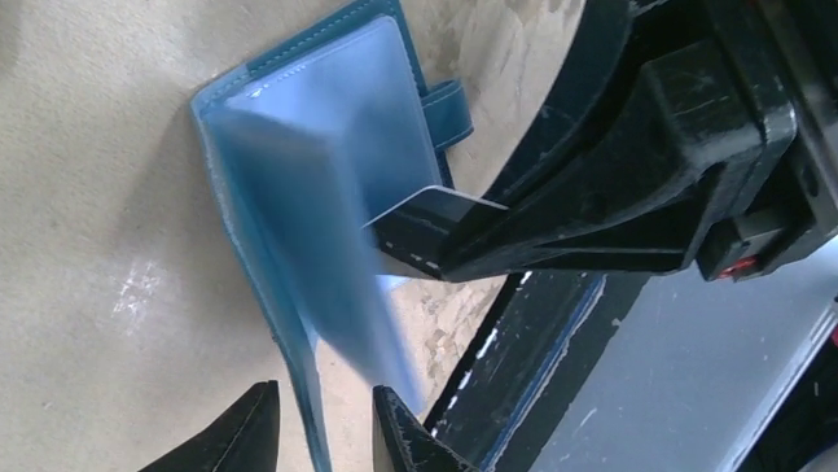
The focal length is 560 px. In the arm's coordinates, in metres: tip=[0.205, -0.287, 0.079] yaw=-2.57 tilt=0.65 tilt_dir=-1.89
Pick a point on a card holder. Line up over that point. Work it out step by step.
Card holder: pixel (338, 104)
Spot straight below the gripper: (230, 296)
Offset right in the picture ≈ 0.036 m
Offset up in the picture ≈ 0.066 m
Picture right, in the arm's axes = (cos(yaw), sin(yaw)) = (cos(-2.57), sin(-2.57)) = (-0.841, -0.541)
Picture up, in the arm's axes = (-sin(yaw), cos(yaw)) = (0.541, -0.841)
Move = offset right × picture right + offset up × picture up = 0.036 × (-0.841, -0.541) + 0.066 × (0.541, -0.841) = (0.005, -0.075) m
Goal = tip + move = (0.205, -0.287) + (0.005, -0.075) = (0.210, -0.362) m
Length of the move = √(0.005² + (-0.075)²) = 0.075 m
Lined up before moving (within 0.02 m)? 0.075 ≥ 0.02, so no
